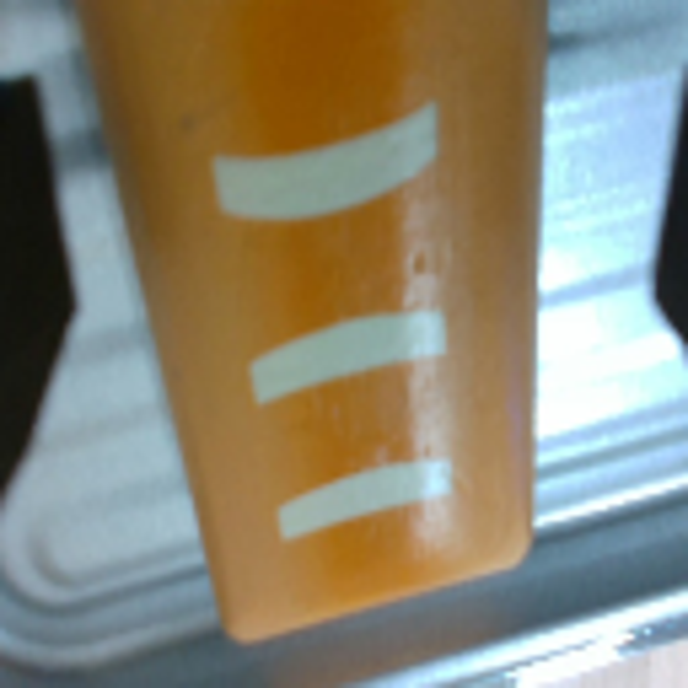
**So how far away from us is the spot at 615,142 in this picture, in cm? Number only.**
9.7

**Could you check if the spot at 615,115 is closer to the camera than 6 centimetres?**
no

